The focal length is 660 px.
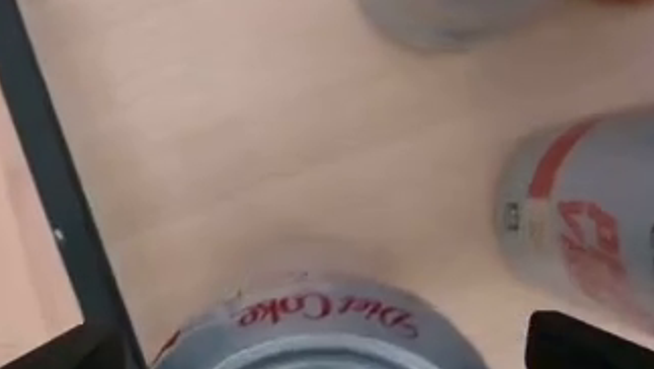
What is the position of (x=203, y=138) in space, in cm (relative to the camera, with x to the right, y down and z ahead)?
(-4.0, -1.4, 21.1)

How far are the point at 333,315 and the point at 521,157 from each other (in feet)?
0.444

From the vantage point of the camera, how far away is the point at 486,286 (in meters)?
0.214

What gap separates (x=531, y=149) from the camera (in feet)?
0.667

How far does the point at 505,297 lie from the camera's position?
214 mm

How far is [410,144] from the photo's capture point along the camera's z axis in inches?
8.43

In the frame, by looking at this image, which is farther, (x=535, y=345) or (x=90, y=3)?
(x=90, y=3)

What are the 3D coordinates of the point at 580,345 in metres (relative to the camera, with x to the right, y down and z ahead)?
(0.035, 0.023, 0.093)

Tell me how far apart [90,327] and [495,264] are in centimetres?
14.9

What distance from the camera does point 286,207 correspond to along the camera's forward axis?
212 mm

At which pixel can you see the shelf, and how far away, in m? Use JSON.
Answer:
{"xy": [235, 118], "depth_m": 0.211}

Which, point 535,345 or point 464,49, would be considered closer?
point 535,345

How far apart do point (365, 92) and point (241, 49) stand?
0.137ft

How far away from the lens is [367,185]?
213 millimetres

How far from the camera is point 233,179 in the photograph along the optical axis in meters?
0.211

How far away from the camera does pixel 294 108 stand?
21.2 cm
